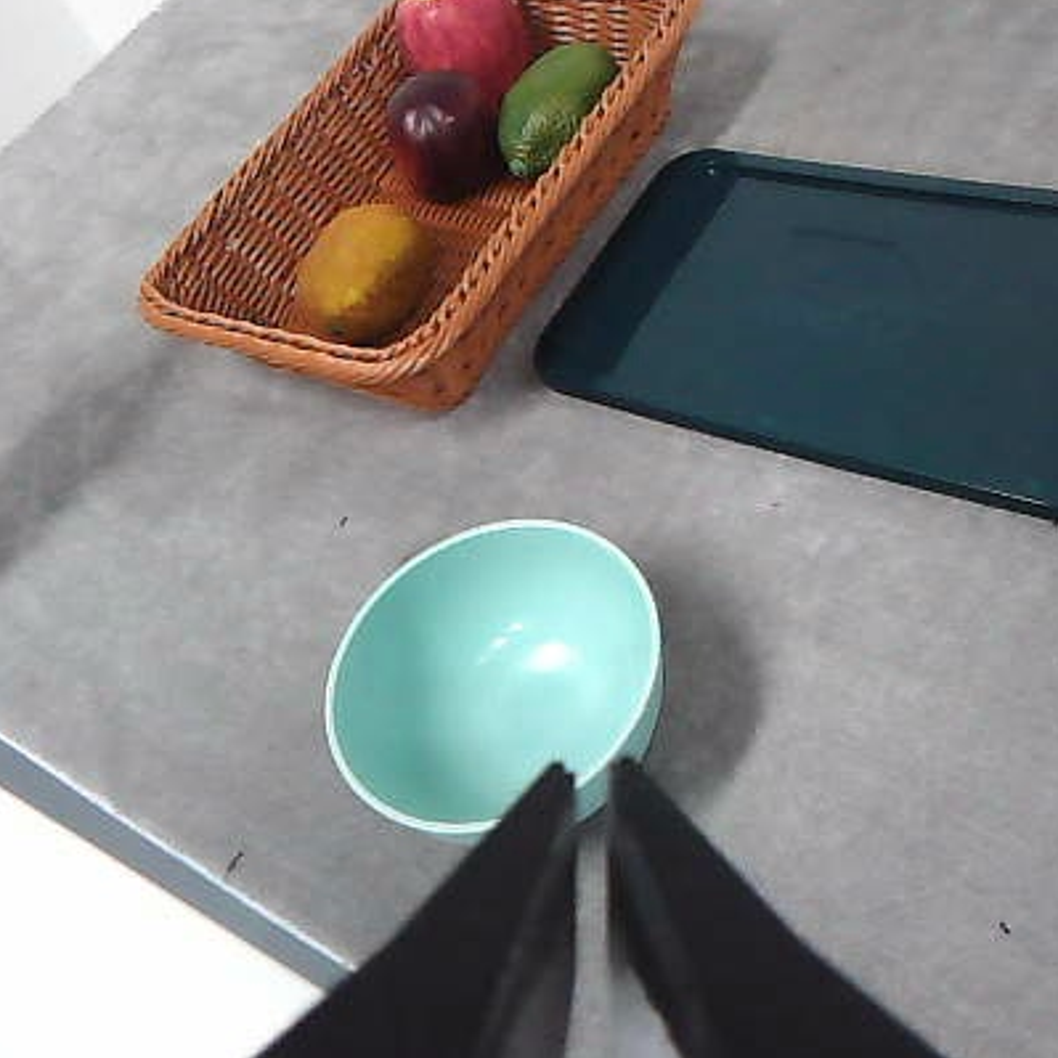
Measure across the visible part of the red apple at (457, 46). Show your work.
Actual size ≈ 6.0 cm
Edge pixels: (422, 70), (517, 7)
Size in the image = √((517 - 422)² + (70 - 7)²) = 114 px
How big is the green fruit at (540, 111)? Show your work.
Actual size ≈ 7.2 cm
Edge pixels: (505, 157), (593, 44)
Size in the image = √((593 - 505)² + (157 - 44)²) = 143 px
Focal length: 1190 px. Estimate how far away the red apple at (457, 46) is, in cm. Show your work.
Distance from the camera = focal length · actual size / size in the image = 1190 · 6.0 / 114 = 62.6 cm
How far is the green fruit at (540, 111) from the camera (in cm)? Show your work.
Distance from the camera = focal length · actual size / size in the image = 1190 · 7.2 / 143 = 59.9 cm
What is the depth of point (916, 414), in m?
0.477
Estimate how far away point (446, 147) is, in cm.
60.5
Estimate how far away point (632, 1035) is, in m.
0.106
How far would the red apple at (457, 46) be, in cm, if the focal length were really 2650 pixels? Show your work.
Distance from the camera = focal length · actual size / size in the image = 2650 · 6.0 / 114 = 139.5 cm
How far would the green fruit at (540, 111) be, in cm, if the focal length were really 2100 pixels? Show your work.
Distance from the camera = focal length · actual size / size in the image = 2100 · 7.2 / 143 = 105.7 cm
